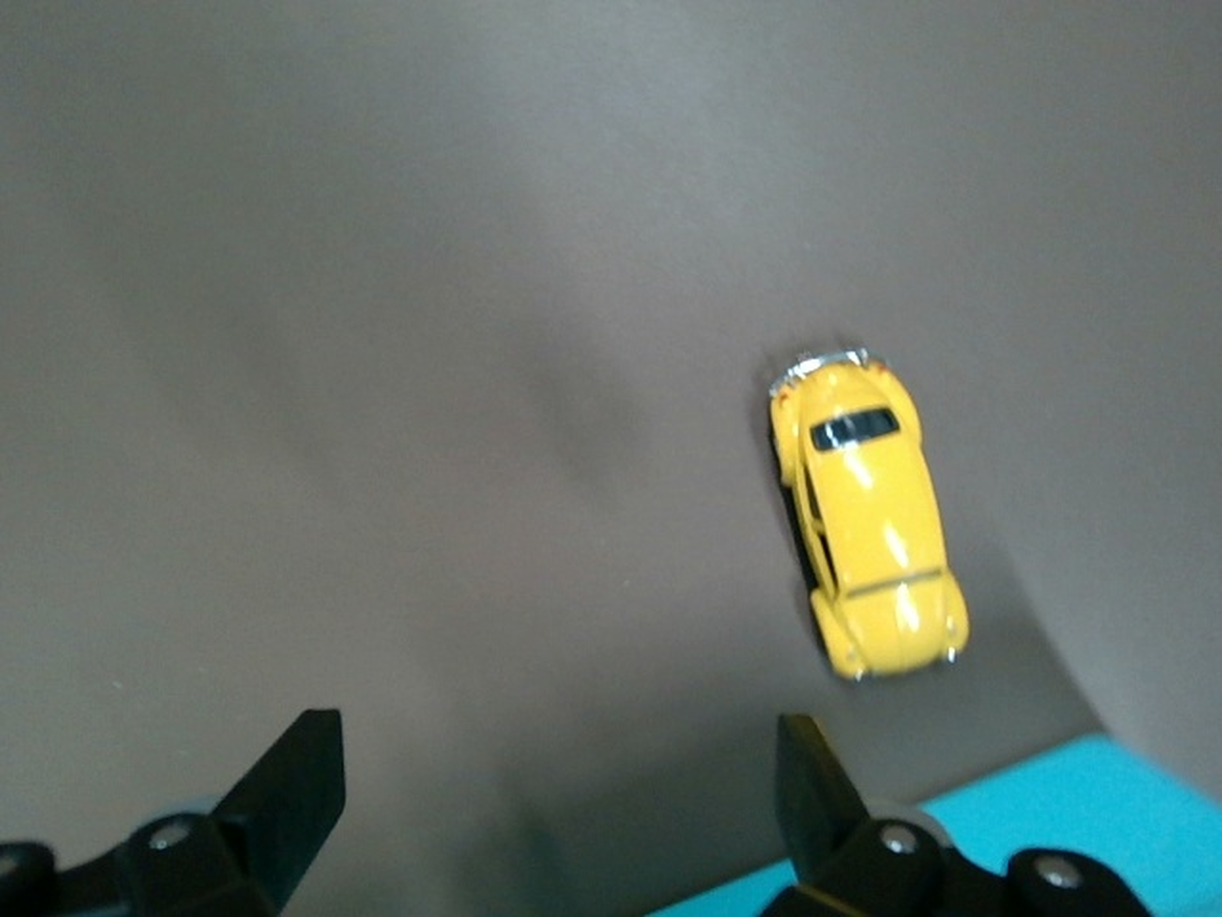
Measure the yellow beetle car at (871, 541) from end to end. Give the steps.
True span: about 10.8 cm
Edges: (825, 354), (904, 670)
Span in the image = sqrt((904 - 825)^2 + (670 - 354)^2) = 326 px
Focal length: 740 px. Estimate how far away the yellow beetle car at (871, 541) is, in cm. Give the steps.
Distance from the camera = focal length * true span / span in the image = 740 * 10.8 / 326 = 24.5 cm
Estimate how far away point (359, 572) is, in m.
0.277
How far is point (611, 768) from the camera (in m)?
0.276
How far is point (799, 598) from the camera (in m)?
0.266
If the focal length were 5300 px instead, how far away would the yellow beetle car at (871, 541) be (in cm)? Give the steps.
Distance from the camera = focal length * true span / span in the image = 5300 * 10.8 / 326 = 175.6 cm
